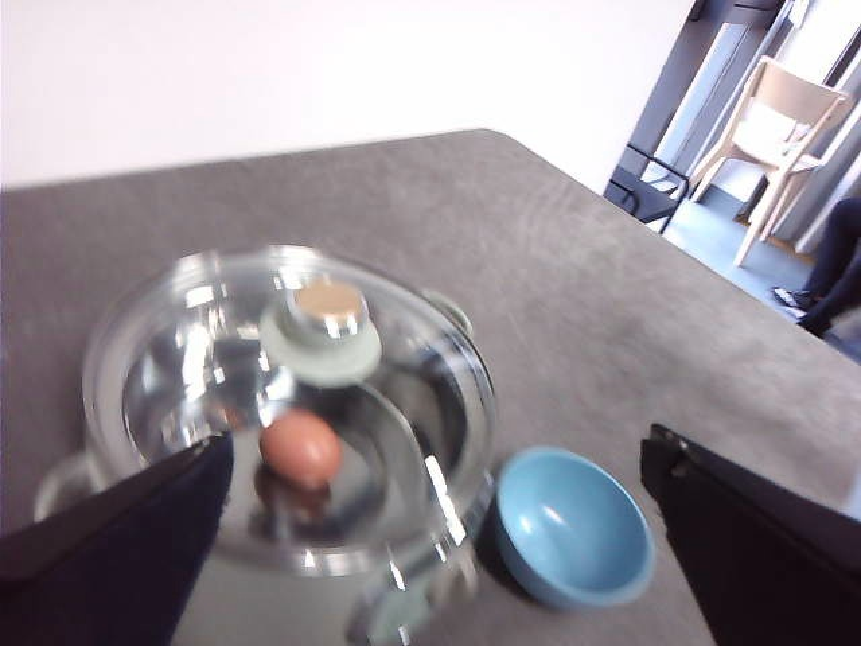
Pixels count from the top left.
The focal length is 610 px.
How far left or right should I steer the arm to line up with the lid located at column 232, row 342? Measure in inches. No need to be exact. Left: 6 in
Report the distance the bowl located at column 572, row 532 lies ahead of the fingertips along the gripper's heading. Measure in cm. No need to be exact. Around 29 cm
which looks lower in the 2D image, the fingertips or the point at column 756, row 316 The fingertips
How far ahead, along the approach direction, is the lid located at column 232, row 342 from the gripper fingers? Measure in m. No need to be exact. Around 0.28 m
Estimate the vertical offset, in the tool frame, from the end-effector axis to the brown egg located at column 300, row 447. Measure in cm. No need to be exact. Down: 15 cm
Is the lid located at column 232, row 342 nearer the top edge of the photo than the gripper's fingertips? Yes
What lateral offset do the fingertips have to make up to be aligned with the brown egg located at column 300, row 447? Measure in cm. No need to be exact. Left: 10 cm
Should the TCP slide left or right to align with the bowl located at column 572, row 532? Right
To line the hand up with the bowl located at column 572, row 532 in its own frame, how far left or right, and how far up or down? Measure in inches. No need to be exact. Right: 4 in / down: 10 in
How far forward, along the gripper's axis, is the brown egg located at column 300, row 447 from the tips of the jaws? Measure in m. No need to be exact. Around 0.25 m
